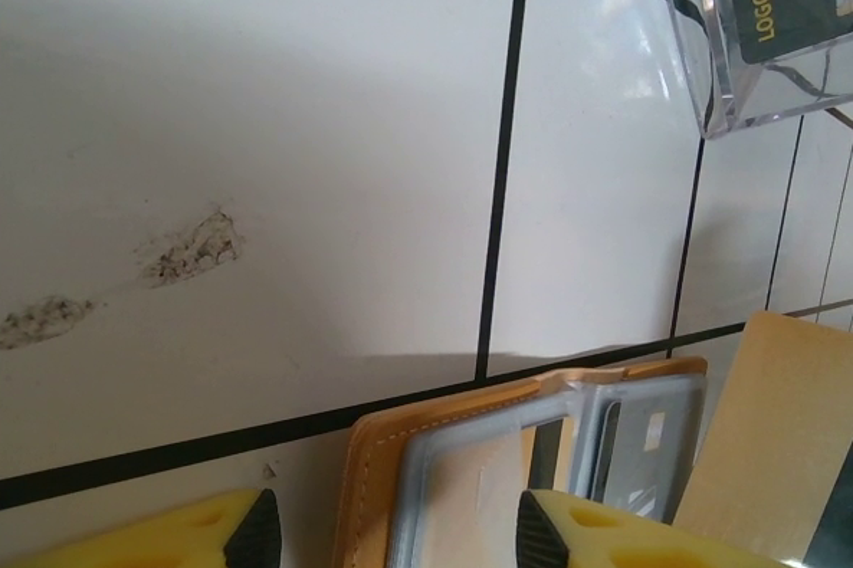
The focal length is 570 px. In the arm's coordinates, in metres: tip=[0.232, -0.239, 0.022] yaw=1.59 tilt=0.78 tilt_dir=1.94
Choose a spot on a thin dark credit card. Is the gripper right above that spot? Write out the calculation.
Thin dark credit card: at (793, 3)
Going straight down, the gripper lands at: (391, 511)
Gap right in the picture ≈ 0.138 m
Gap up in the picture ≈ 0.101 m
Picture right, in the arm's axes = (cos(yaw), sin(yaw)) = (cos(1.59), sin(1.59)) = (-0.019, 1.000)
Picture up, in the arm's axes = (-sin(yaw), cos(yaw)) = (-1.000, -0.019)
Move = gap right × picture right + gap up × picture up = 0.138 × (-0.019, 1.000) + 0.101 × (-1.000, -0.019) = (-0.104, 0.136) m
New position = tip + move = (0.232, -0.239) + (-0.104, 0.136) = (0.128, -0.103) m
Length of the move = √((-0.104)² + 0.136²) = 0.171 m
Lined up (within 0.02 m)? 0.171 ≥ 0.02, so no
